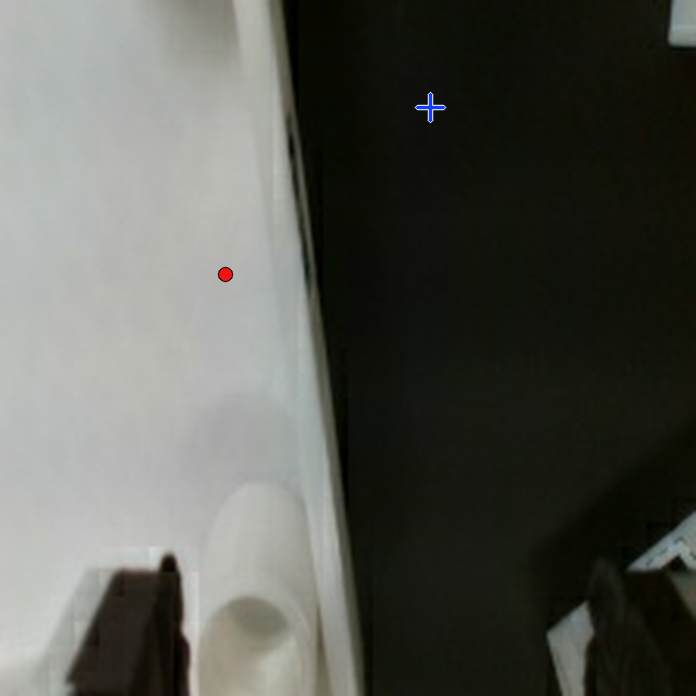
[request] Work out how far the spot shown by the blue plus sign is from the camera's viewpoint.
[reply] 12.7 cm
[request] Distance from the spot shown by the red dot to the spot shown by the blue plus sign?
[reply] 5.9 cm
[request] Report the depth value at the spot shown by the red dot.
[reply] 13.1 cm
